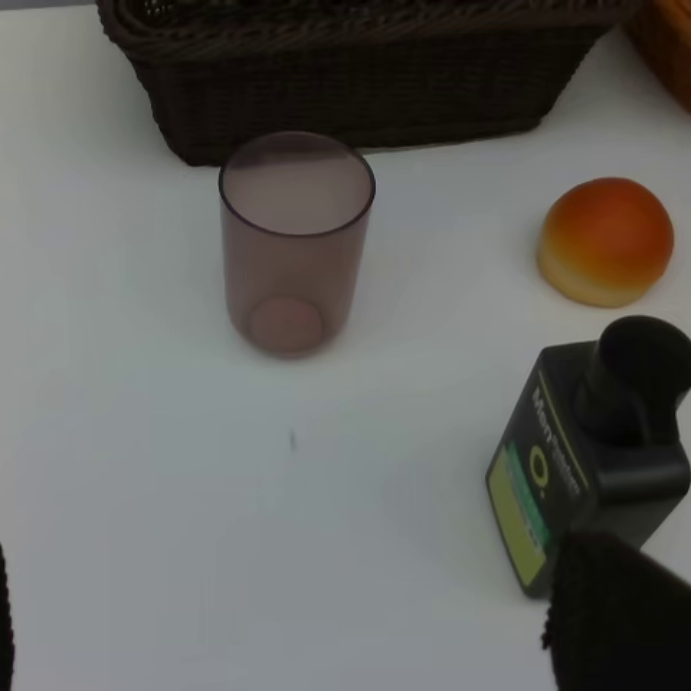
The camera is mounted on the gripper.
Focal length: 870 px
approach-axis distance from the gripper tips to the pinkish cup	24.0 centimetres
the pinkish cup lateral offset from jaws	Right: 1.4 centimetres
